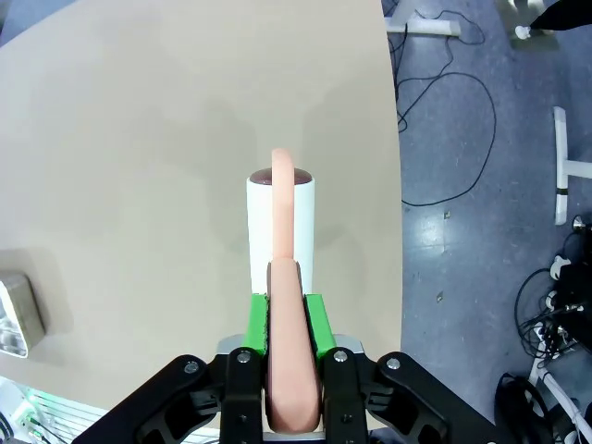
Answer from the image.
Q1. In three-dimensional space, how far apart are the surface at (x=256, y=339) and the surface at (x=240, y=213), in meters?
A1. 0.222 meters

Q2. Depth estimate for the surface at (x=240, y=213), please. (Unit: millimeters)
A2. 334 millimeters

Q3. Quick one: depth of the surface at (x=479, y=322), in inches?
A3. 46.2 inches

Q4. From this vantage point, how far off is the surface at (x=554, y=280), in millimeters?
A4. 1110 millimeters

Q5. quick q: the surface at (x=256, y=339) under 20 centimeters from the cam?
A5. yes

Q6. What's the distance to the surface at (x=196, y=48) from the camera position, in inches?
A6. 11.9 inches

